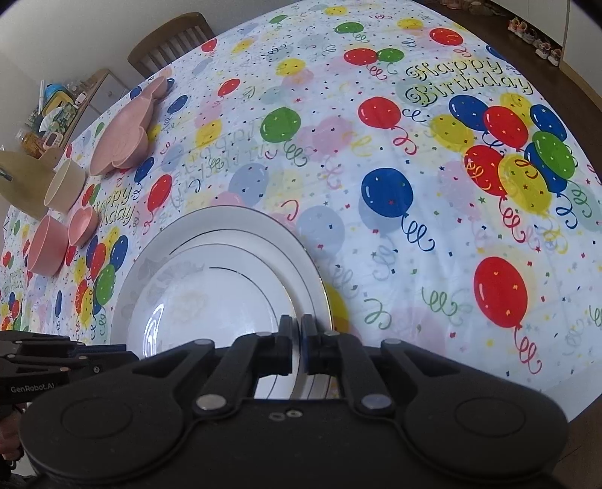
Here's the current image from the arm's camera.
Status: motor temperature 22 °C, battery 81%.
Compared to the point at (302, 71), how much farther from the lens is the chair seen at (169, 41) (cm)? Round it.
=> 58
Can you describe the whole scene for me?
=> A table is covered with a white birthday tablecloth printed with colourful balloons and streamers. White plates are stacked near the black gripper, and pink and cream dishes sit along the left side. A wooden chair stands behind the table, and some shoes are on the floor at the top right.
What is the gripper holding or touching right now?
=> The gripper's jaws are at the edge of the top white plate and seem to be gripping it.
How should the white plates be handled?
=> Grip them gently by the rim and keep them level, since they look breakable.
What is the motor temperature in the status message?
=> 22 °C
